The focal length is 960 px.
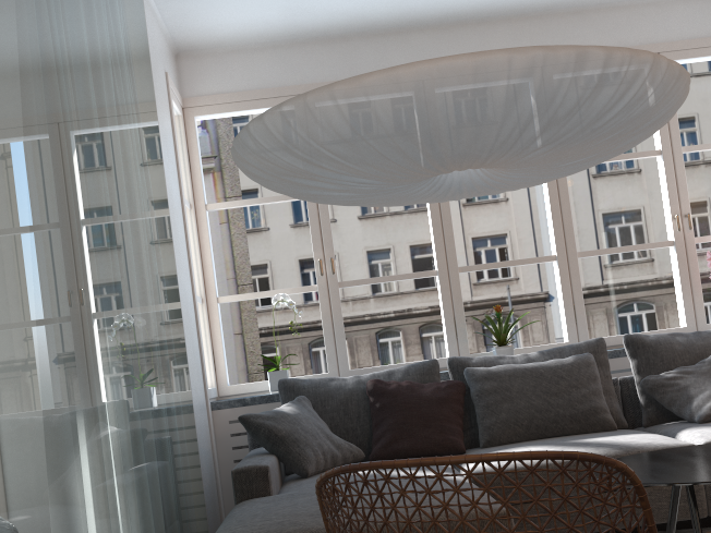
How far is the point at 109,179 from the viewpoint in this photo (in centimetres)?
327

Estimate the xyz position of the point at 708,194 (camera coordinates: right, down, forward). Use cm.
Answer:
(1912, -388, 5239)

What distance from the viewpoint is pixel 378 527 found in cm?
290

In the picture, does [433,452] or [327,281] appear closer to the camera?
[433,452]

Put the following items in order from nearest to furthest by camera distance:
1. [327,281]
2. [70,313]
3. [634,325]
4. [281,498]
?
[70,313], [281,498], [327,281], [634,325]

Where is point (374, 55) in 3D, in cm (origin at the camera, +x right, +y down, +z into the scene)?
(11, -121, 562)

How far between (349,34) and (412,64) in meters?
3.23

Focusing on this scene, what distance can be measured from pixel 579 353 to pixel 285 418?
155cm

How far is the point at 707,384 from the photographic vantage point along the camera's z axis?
4.54m

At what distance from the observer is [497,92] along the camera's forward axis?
2516mm

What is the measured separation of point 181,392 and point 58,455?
192cm

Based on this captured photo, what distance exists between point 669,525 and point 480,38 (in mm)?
3419

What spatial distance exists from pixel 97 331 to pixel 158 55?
246 cm

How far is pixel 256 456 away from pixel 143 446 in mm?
1101

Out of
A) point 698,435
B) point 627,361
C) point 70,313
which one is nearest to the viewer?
point 70,313

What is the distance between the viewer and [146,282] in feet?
12.1

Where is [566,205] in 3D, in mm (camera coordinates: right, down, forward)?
(1208, -347, 5543)

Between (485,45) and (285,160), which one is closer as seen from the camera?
(285,160)

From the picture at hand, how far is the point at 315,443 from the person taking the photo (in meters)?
4.34

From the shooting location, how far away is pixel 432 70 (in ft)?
8.11

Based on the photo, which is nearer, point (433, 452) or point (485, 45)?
point (433, 452)

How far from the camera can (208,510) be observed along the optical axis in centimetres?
447

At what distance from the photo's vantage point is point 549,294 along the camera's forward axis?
189ft
